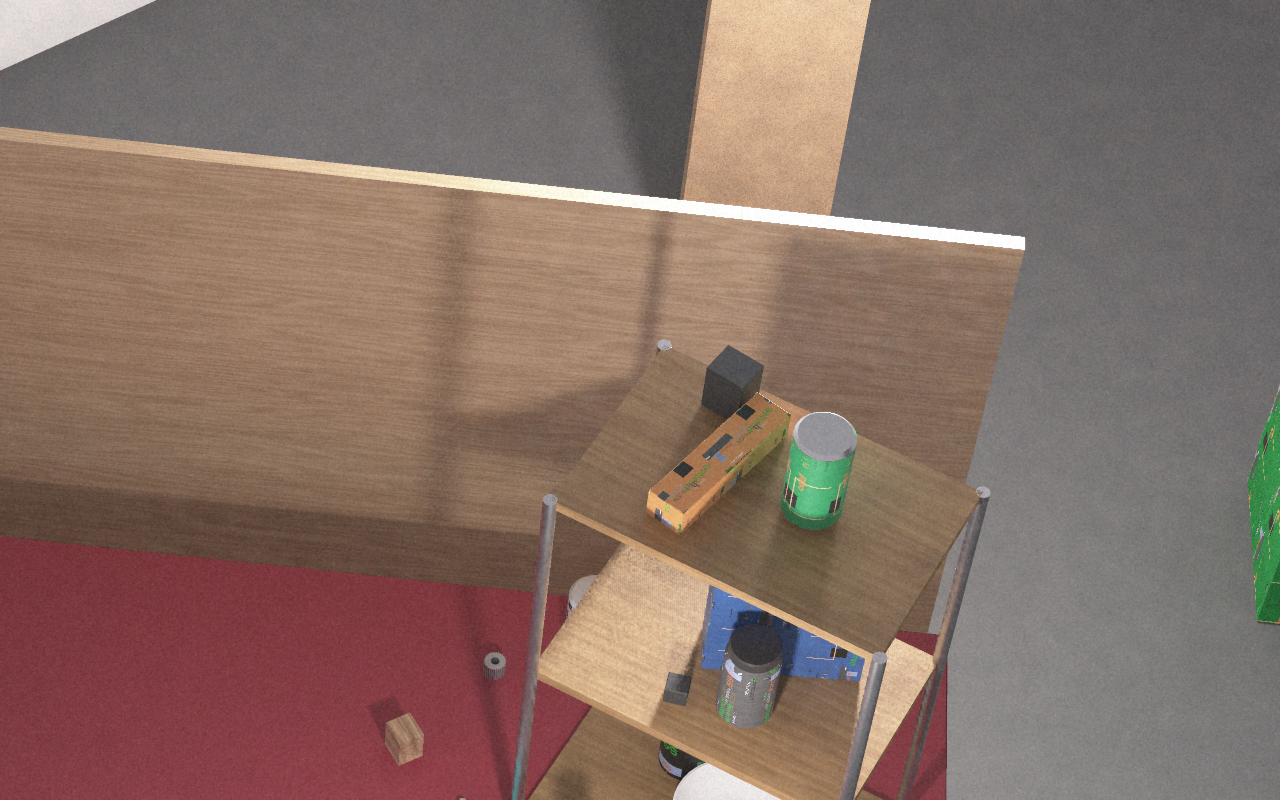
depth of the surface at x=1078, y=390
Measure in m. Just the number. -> 5.75
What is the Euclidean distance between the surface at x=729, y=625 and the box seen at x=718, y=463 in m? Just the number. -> 0.26
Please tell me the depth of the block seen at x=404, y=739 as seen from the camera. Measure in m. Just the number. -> 4.13
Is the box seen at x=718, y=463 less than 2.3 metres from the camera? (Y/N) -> N
